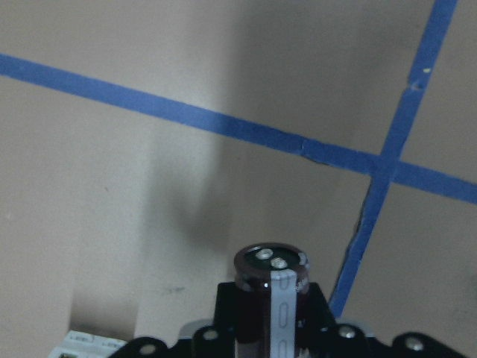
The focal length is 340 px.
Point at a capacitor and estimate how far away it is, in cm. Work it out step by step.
Pixel: (272, 283)
Endpoints: (237, 300), (306, 300)
Size in the image = 306 - 237 = 69 px
True size ≈ 2.6 cm
Distance = focal length × true size / size in the image = 340 × 2.6 / 69 = 12.8 cm
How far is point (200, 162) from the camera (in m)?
0.169
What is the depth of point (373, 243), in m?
0.177
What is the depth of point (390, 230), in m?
0.175
